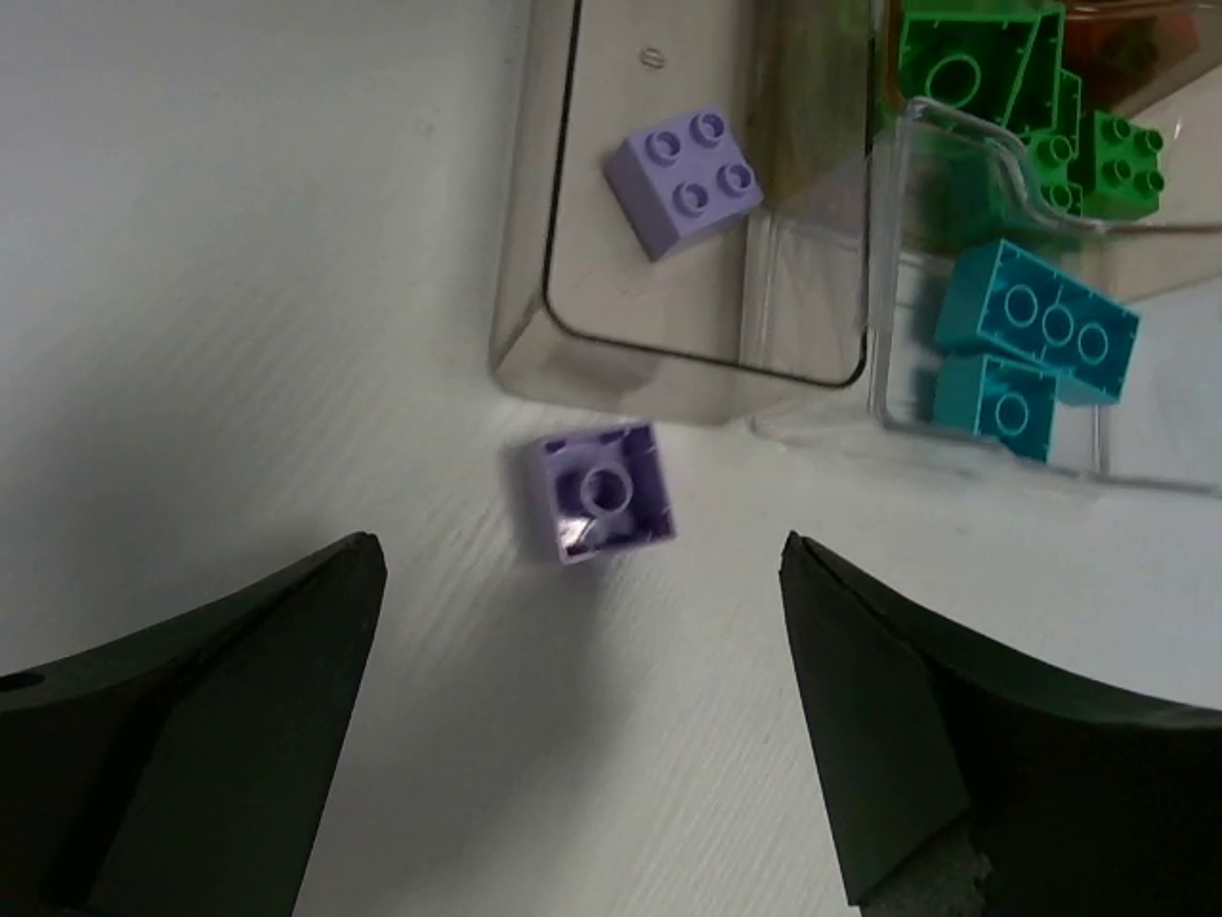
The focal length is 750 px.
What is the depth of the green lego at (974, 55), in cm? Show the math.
Real span ~ 3.1 cm
Edges: (903, 35), (1022, 70)
Span in pixels = sqrt((1022 - 903)**2 + (70 - 35)**2) = 124 px
Distance from the camera = focal length * real span / span in pixels = 750 * 3.1 / 124 = 18.8 cm
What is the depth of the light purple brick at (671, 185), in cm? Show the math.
Real span ~ 3.7 cm
Edges: (625, 209), (740, 150)
Span in pixels = sqrt((740 - 625)**2 + (209 - 150)**2) = 129 px
Distance from the camera = focal length * real span / span in pixels = 750 * 3.7 / 129 = 21.5 cm
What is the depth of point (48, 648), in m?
0.163
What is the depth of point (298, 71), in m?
0.196
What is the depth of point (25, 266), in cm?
17.0
